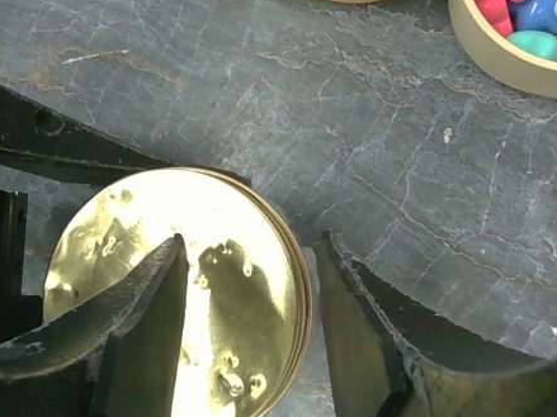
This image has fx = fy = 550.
Input: is the point at column 523, row 39 more distant from the lens than the point at column 155, row 129
Write 1 for yes and 0 for no.
Output: 0
Input: is the point at column 140, row 76 more distant from the lens than the point at column 3, row 124
Write 1 for yes and 0 for no.
Output: 1
Input: is the point at column 145, row 397 more distant from the lens than the point at column 442, row 85
Write 1 for yes and 0 for no.
Output: 0
Input: In this photo, does the point at column 223, row 86 lie less than 60 cm from the point the shot was taken from? Write 1 for yes and 0 for no.
Output: 1
